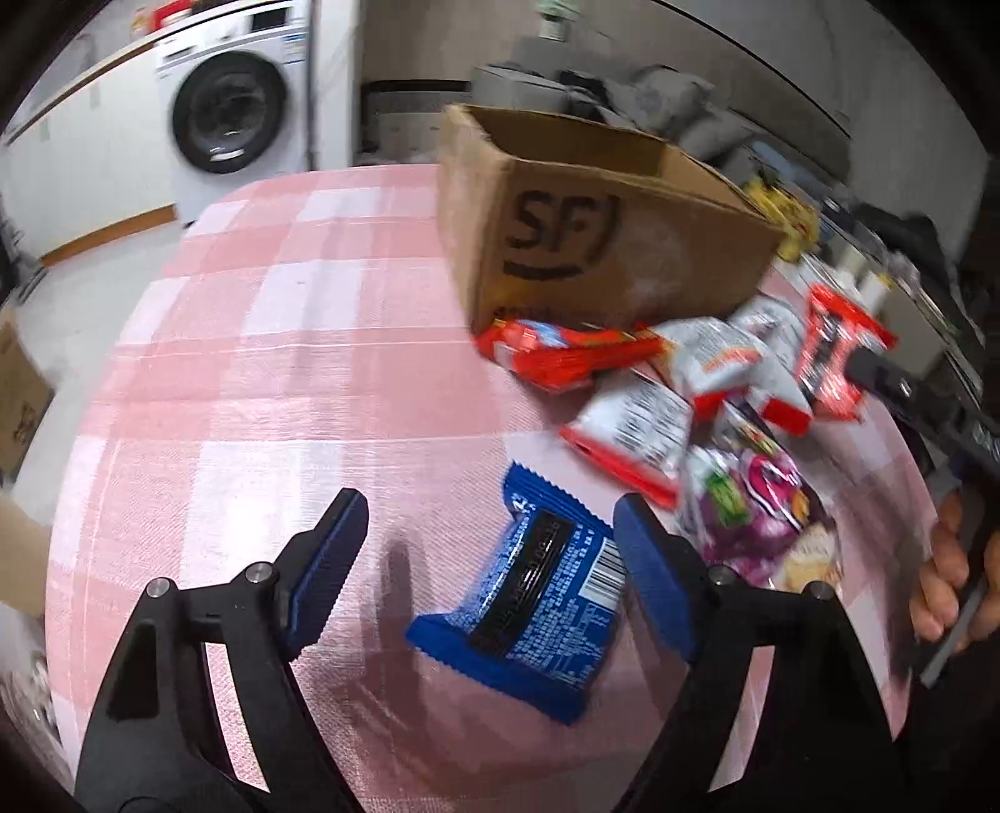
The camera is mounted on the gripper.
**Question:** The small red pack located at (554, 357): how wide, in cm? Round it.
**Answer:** The small red pack located at (554, 357): about 3 centimetres.

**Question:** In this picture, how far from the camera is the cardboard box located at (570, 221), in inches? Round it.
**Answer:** Roughly 7 inches.

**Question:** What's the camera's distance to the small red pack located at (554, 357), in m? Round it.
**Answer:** About 0.17 metres.

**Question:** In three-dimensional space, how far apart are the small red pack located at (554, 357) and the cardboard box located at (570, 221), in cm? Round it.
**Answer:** I'd say 7 centimetres.

